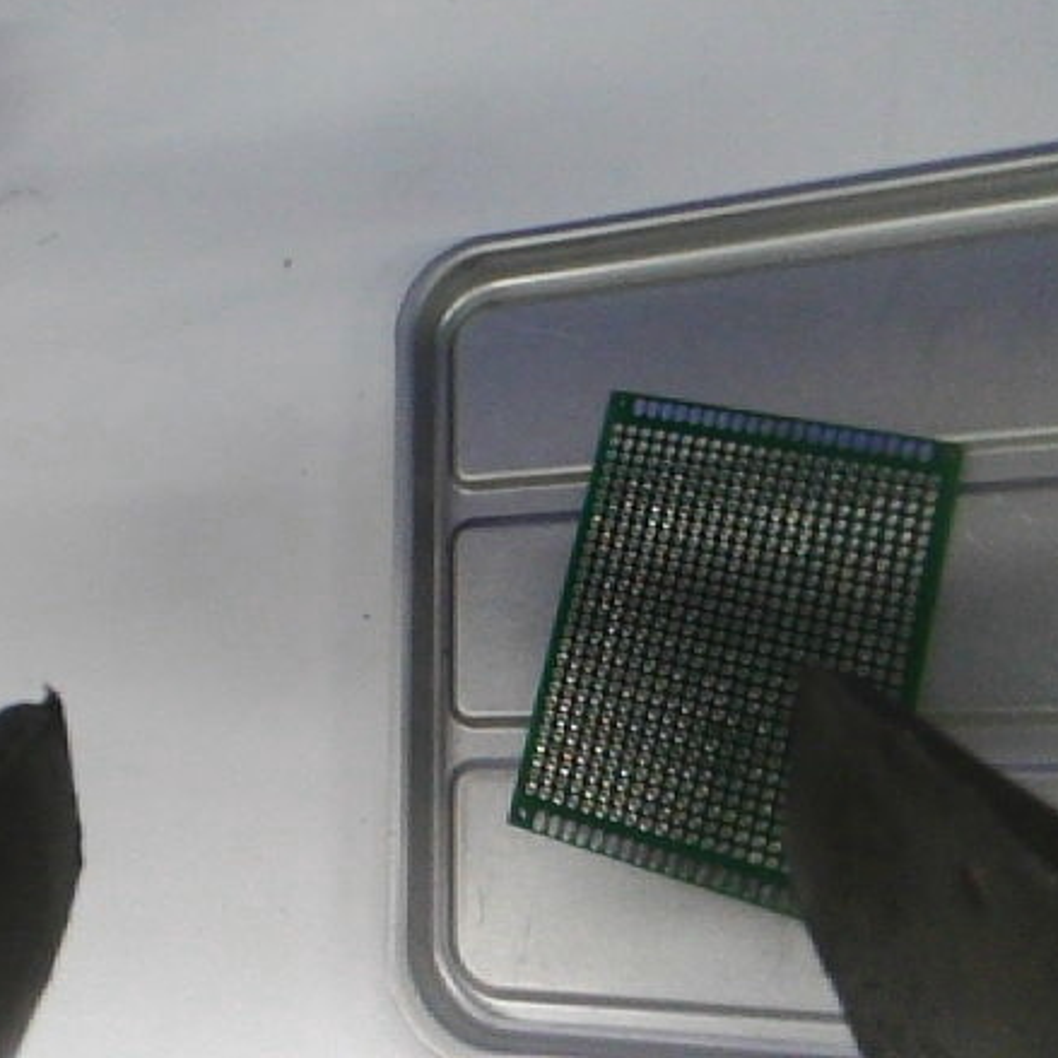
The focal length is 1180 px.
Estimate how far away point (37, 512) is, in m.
0.266
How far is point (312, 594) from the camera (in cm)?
23.8
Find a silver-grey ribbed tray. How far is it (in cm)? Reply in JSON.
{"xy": [439, 384], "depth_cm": 23.6}
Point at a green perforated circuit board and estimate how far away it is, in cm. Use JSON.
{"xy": [741, 647], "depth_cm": 20.3}
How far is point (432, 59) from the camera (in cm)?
26.3
